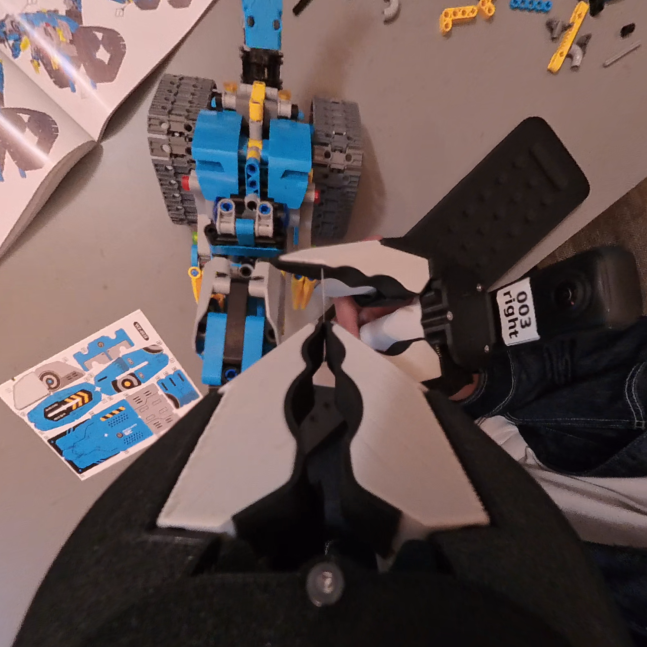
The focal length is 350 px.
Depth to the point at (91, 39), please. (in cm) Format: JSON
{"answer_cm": 30.4}
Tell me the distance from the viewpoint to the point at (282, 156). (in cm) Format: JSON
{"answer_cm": 20.3}
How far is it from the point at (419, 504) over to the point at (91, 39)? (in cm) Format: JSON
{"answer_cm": 40.4}
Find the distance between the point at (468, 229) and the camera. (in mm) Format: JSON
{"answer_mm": 358}
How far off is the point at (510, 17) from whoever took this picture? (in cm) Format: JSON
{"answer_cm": 34.7}
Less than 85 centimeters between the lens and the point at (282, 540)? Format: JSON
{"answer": true}
